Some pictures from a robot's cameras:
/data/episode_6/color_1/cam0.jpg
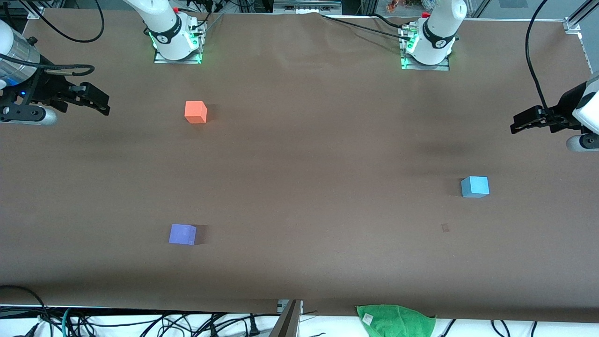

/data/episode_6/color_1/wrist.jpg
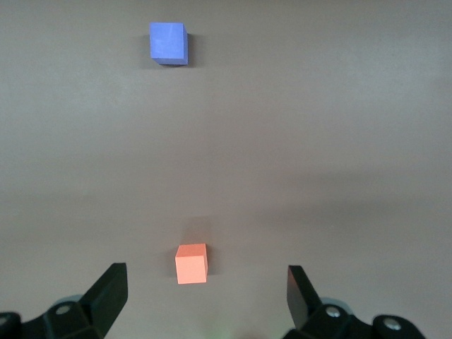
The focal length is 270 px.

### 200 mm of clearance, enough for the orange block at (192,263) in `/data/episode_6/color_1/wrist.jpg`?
yes

